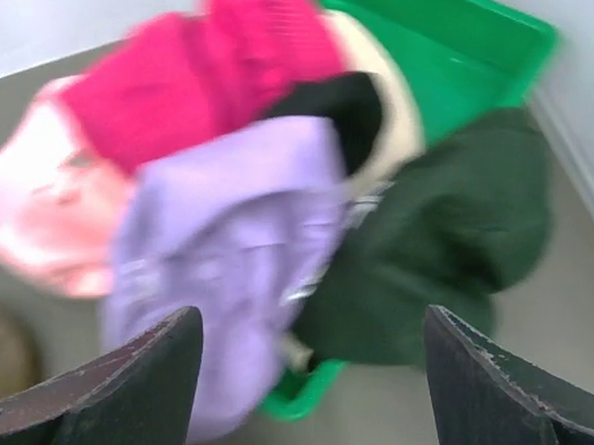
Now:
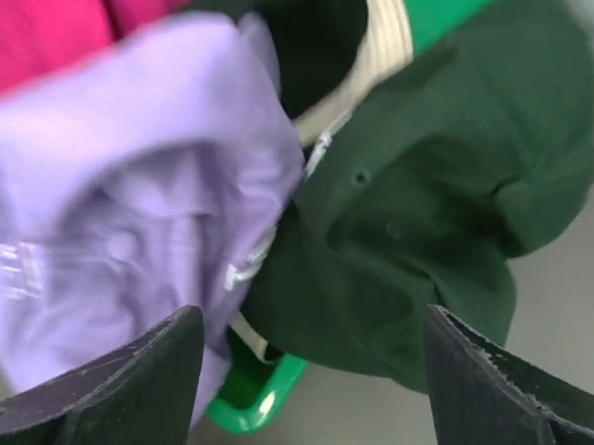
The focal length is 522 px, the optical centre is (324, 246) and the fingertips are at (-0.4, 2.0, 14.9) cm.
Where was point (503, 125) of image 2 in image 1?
[488, 192]
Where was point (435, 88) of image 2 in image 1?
[443, 166]
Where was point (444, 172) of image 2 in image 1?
[450, 223]
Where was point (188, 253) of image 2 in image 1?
[266, 273]
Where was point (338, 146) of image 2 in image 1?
[380, 202]
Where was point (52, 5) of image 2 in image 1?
[186, 101]
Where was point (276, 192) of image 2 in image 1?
[330, 234]
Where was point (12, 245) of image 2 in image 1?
[142, 262]
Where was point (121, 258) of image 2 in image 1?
[209, 278]
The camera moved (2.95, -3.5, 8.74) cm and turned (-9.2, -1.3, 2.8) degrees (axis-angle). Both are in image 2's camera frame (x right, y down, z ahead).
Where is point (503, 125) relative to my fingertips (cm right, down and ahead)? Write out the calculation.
In image 1: (488, 192)
Lens distortion: small
With the camera's turn undone = (488, 192) rotated by (9.2, 1.3, -2.8) degrees = (502, 96)
Parallax in y = 96 − 125 = -29 px
Pixels from centre = 96 − 246 = -150 px
Depth = (focal length × move down − pixels from centre × move ahead) / parallax = (522 × (-3.5) − (-150) × 8.74) / (-29) = (-1827 − (-1311)) / (-29) = -516 / (-29) = 17.8 cm
Right of the camera = (x − centre x) × depth / focal length = (503 − 324) × 17.8 / 522 = 6.1 cm
Down from the camera = (y − centre y) × depth / focal length = (125 − 246) × 17.8 / 522 = -4.1 cm
From the fingertips = (right, down, depth) − fingertips = (6.1, -4.1, 17.8) − (-0.4, 2.0, 14.9) = (6.5, -6.1, 2.9) cm
Between the fingers? no
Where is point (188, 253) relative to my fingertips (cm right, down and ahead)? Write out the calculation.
In image 1: (266, 273)
Lens distortion: small
With the camera's turn undone = (266, 273) rotated by (9.2, 1.3, -2.8) degrees = (277, 192)
Parallax in x = 277 − 188 = 89 px
Pixels from centre = 277 − 324 = -47 px
Depth = (focal length × move right − pixels from centre × move ahead) / parallax = (522 × 2.95 − (-47) × 8.74) / 89 = (1539.9 − (-410.78)) / 89 = 1950.68 / 89 = 21.9 cm
Right of the camera = (x − centre x) × depth / focal length = (188 − 324) × 21.9 / 522 = -5.7 cm
Down from the camera = (y − centre y) × depth / focal length = (253 − 246) × 21.9 / 522 = 0.3 cm
From the fingertips = (right, down, depth) − fingertips = (-5.7, 0.3, 21.9) − (-0.4, 2.0, 14.9) = (-5.3, -1.7, 7.0) cm
Between the fingers? no
